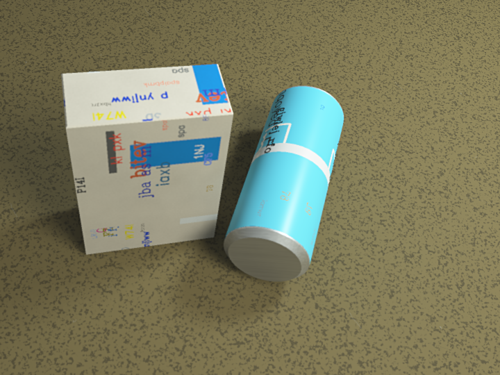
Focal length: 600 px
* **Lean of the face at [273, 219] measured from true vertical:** 86°
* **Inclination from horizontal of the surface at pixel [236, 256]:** 90°
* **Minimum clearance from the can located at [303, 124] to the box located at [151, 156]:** 1 cm
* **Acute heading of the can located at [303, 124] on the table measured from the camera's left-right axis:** 75°
